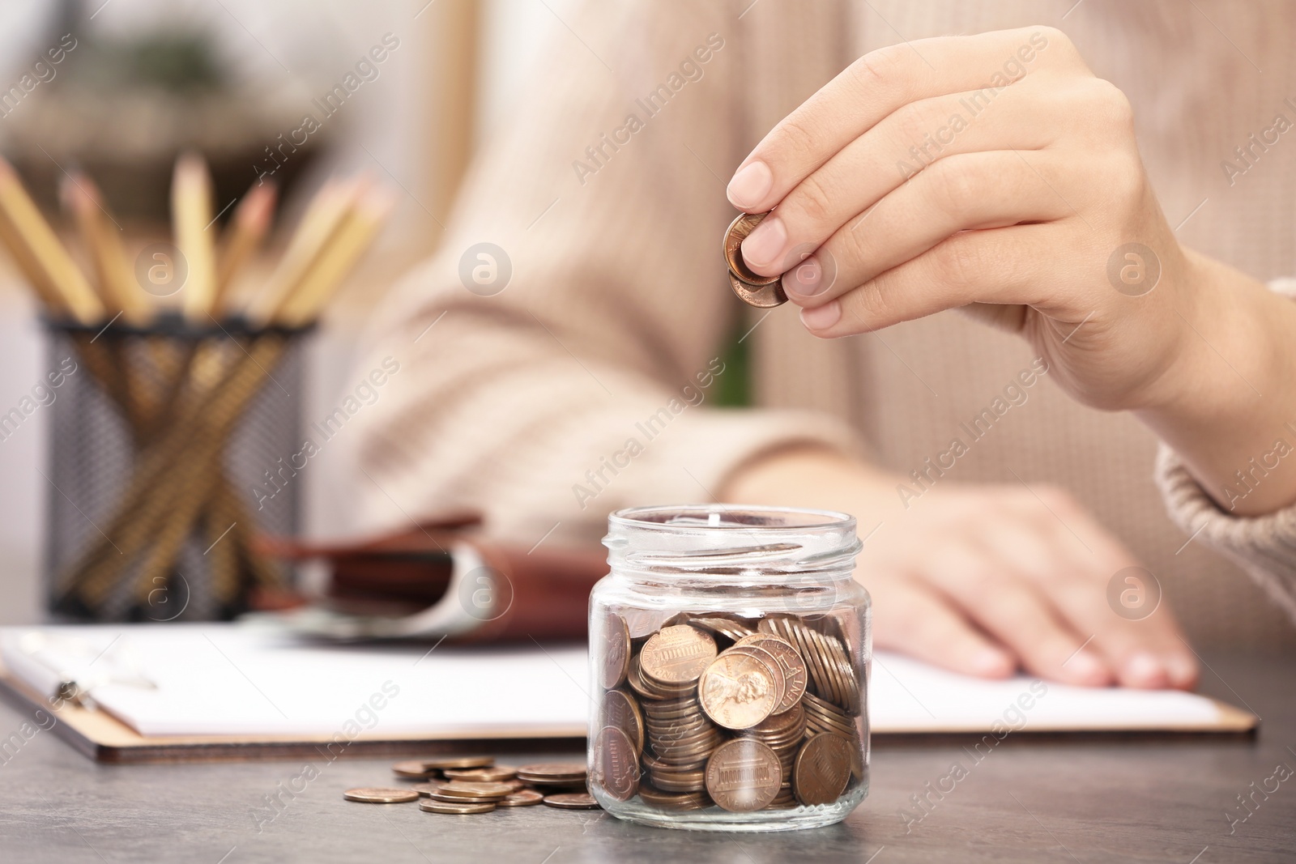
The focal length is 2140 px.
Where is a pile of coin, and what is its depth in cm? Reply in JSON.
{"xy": [727, 712], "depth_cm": 50.4}
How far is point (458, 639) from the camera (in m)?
0.706
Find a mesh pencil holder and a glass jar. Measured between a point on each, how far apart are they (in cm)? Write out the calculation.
Mesh pencil holder: pixel (170, 466), depth ≈ 82.0 cm
Glass jar: pixel (730, 669), depth ≈ 50.6 cm
Offset across the image ≈ 20.7 cm
Depth offset = 82.0 - 50.6 = 31.4 cm
Straight-line distance = √(offset across the image² + depth offset²) = √(20.7² + 31.4²) = 37.6 cm
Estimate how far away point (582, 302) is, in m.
0.977
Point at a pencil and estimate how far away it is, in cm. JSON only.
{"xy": [194, 235], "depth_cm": 85.2}
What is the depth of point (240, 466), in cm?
85.0
